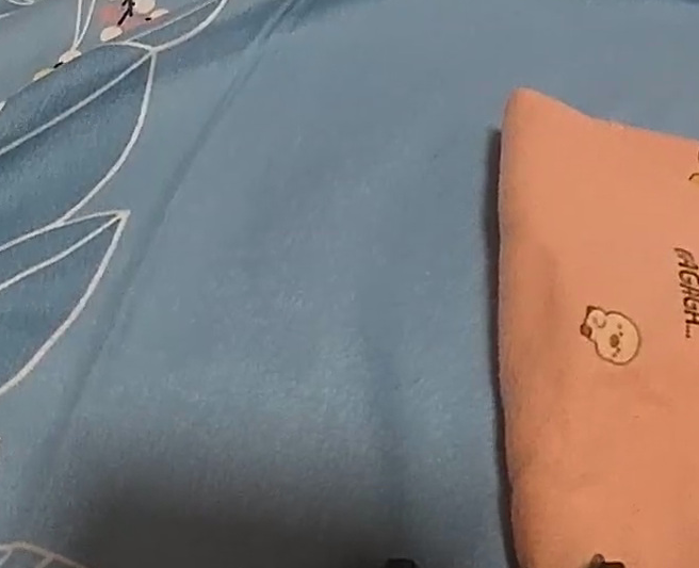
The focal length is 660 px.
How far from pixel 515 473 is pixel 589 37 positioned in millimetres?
165

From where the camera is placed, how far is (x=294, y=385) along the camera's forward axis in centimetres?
12.7

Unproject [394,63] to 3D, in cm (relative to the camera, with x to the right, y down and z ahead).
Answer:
(1.0, -6.5, 18.7)

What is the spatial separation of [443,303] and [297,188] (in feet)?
0.15

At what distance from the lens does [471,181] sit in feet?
0.54

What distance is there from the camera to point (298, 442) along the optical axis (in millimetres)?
120

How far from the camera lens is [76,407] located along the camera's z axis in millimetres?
122

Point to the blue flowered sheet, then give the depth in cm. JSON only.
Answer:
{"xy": [168, 236], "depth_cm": 14.7}

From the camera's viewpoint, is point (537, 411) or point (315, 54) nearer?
point (537, 411)

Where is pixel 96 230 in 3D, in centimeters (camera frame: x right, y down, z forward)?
(-6.0, -1.5, 14.7)

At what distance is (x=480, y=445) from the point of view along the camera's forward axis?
123mm

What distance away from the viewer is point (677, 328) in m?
0.12

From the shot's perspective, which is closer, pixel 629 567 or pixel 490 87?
pixel 629 567

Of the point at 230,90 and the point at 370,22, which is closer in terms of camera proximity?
the point at 230,90

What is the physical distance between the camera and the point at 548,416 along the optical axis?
0.12 metres

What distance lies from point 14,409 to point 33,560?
3.1 cm

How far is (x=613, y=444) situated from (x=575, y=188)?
0.06 metres

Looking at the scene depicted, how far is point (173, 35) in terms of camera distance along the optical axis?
0.596ft
